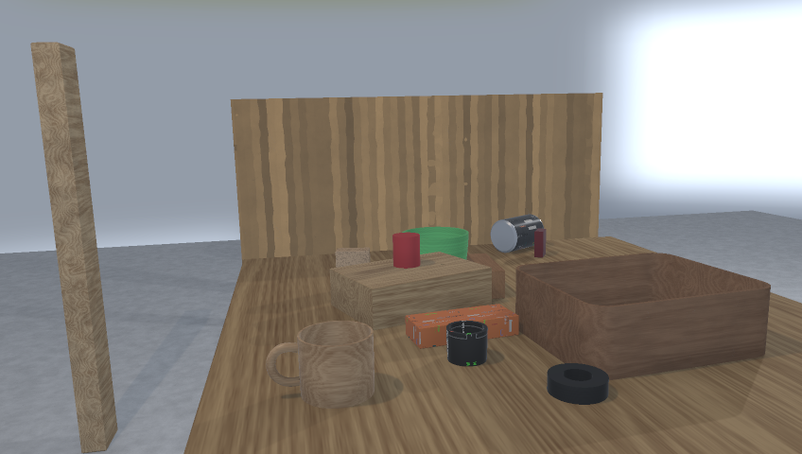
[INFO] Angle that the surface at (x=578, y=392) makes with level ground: 90°
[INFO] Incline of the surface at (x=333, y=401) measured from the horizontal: 89°
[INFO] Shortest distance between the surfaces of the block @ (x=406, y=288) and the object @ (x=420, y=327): 0.042 meters
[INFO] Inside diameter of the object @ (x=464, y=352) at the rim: 0.043 meters
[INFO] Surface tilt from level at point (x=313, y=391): 89°
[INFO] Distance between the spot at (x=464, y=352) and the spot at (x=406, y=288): 0.182 meters
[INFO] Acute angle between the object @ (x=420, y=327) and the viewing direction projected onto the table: 72°
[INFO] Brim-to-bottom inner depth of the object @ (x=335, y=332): 0.065 meters
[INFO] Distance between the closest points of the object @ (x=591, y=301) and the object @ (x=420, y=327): 0.008 meters
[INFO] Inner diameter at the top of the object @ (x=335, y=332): 0.078 meters
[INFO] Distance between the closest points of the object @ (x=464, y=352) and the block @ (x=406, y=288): 0.133 meters
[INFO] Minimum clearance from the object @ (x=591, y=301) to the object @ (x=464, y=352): 0.081 meters
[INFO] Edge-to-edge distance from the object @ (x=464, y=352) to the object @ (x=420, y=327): 0.027 meters
